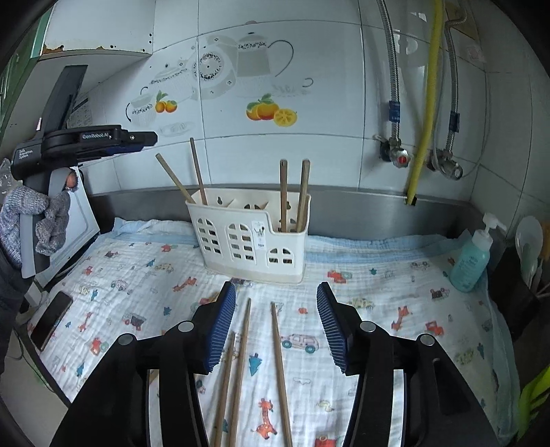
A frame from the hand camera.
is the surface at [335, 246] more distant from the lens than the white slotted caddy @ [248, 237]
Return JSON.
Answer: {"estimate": true}
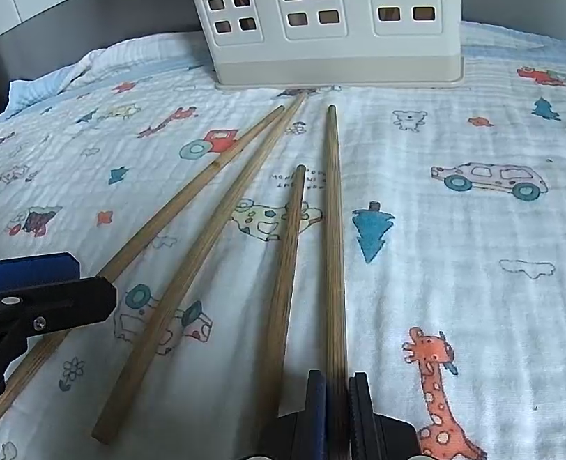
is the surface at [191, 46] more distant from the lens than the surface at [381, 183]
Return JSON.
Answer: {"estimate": true}
